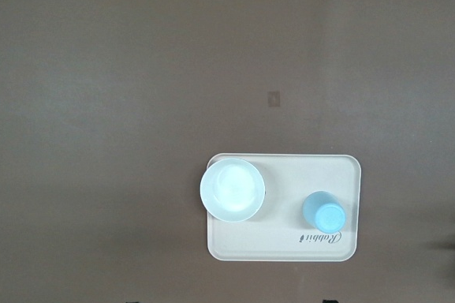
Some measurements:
the white bowl at (232, 190) width across - 0.119m
the light blue cup at (323, 212) ↔ the cream tray at (344, 243) distance - 0.135m
